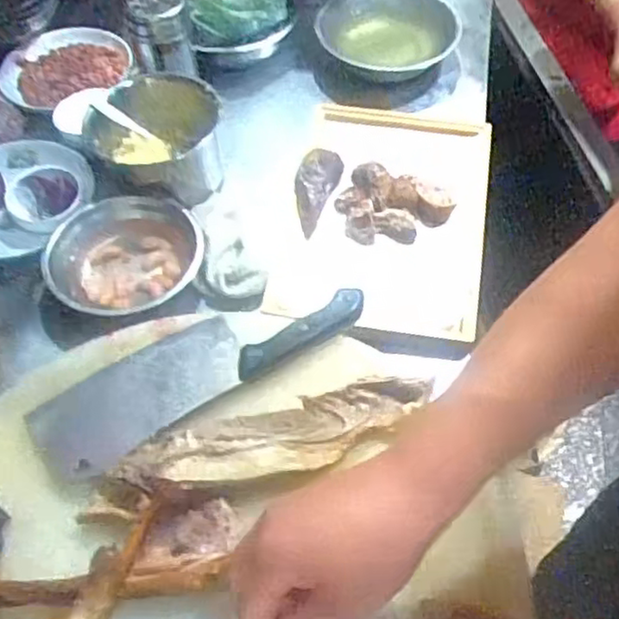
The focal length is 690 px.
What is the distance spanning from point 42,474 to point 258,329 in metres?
0.205

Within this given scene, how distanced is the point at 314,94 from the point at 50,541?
67.6 centimetres

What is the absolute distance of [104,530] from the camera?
48.9 centimetres

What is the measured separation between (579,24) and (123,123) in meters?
0.689

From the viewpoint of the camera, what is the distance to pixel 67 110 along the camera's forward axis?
0.868 meters

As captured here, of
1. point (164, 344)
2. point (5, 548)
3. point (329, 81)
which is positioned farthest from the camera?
point (329, 81)

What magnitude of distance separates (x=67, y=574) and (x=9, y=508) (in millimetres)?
71

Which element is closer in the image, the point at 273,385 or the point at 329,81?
the point at 273,385

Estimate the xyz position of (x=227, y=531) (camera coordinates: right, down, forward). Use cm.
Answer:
(-5.7, 15.4, 46.9)

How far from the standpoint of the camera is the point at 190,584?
0.451 meters

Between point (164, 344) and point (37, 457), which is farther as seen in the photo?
point (164, 344)

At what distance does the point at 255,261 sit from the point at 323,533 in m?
0.407

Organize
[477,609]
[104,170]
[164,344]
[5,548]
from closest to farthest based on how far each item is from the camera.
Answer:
1. [477,609]
2. [5,548]
3. [164,344]
4. [104,170]

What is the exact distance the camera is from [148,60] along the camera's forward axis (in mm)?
903

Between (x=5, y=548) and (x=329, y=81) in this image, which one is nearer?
(x=5, y=548)

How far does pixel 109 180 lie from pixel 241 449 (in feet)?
1.329

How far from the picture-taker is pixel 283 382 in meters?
0.542

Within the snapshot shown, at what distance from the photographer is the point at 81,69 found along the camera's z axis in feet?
3.351

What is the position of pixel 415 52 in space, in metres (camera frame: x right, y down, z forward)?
(0.191, -0.459, 1.251)

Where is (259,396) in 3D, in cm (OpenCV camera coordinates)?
(-3.9, 6.9, 54.0)

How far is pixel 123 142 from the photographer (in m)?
0.848

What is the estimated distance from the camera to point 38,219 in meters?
0.803

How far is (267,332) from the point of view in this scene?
23.32 inches
